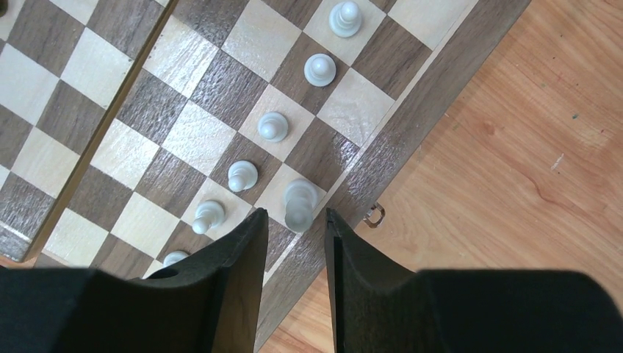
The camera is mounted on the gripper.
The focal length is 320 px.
Can you estimate how far point (502, 69) is from point (69, 248), in inches? 10.9 inches.
Is point (380, 209) nearer to the camera than point (188, 325), or the other way round? Point (188, 325).
In this picture, how far from the camera is point (502, 69), in inches? 7.3 inches.
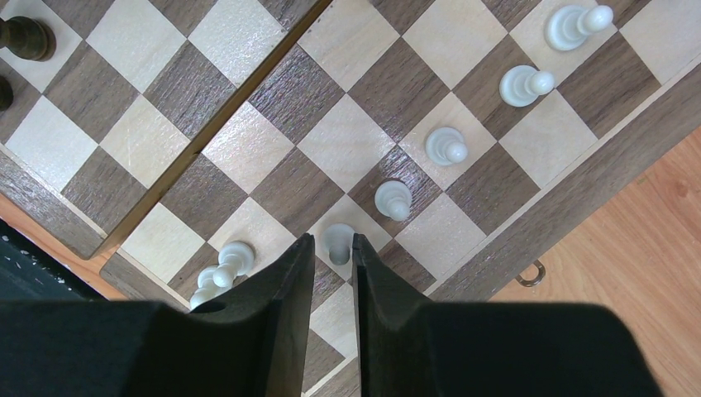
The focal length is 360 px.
Can you estimate how far point (615, 62) is from point (279, 356), in inches? 6.4 inches.
Is point (279, 356) nearer to the camera than point (615, 62), or the other way round? Point (279, 356).
In this picture, how far from the camera is point (485, 104), in inches? 5.7 inches.
